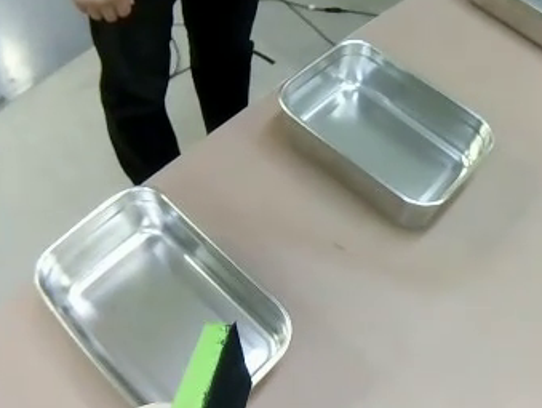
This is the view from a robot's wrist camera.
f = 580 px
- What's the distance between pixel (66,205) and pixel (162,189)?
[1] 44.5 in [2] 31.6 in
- 1
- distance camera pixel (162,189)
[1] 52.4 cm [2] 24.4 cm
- 1
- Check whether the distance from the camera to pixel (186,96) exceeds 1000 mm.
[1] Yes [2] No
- 1
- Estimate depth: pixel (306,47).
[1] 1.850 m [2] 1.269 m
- 1
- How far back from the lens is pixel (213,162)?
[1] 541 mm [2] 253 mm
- 1
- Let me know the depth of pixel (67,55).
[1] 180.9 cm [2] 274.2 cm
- 1
